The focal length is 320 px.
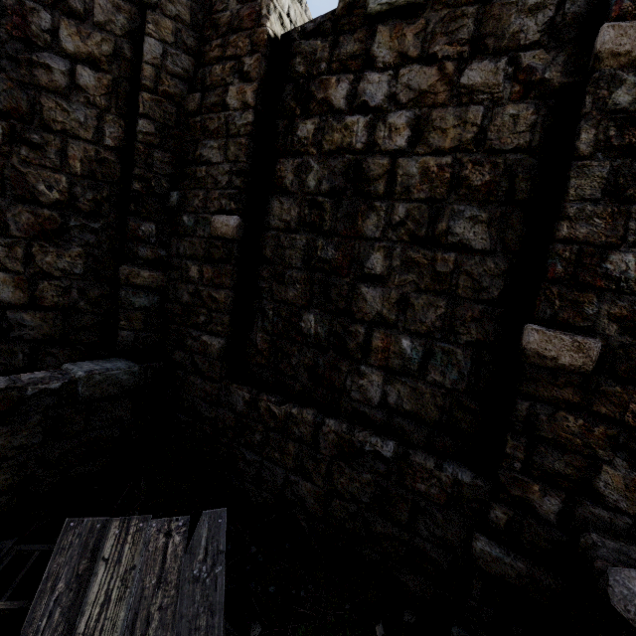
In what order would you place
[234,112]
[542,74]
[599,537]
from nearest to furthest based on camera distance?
[599,537] → [542,74] → [234,112]

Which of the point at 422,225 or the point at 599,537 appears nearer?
the point at 599,537

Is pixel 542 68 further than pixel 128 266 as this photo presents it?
No

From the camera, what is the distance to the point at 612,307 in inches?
97.1

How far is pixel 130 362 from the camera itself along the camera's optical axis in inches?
177

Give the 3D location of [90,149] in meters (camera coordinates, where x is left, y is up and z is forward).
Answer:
(3.12, 2.31, 4.37)

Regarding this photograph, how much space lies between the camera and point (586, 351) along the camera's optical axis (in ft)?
8.17

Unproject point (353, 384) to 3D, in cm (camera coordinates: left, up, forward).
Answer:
(-43, -80, 384)

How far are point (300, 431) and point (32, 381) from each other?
3.04m

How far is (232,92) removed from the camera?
4.17 m

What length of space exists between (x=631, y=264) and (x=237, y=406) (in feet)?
14.2

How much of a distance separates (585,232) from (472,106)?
1.65m

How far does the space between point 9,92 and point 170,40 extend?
2089mm

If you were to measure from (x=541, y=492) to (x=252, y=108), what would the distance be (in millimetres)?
5145

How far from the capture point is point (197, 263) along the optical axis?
4.56 metres

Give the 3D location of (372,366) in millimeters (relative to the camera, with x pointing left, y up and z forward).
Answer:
(-634, -564, 3723)

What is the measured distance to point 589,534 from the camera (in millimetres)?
2457

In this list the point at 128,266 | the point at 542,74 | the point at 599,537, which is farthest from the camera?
the point at 128,266

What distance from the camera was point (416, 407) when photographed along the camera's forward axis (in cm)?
350

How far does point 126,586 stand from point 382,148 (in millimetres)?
4790

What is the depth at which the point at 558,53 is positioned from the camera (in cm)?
284

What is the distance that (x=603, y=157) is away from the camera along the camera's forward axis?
246 cm

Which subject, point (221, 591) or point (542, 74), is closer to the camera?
point (221, 591)
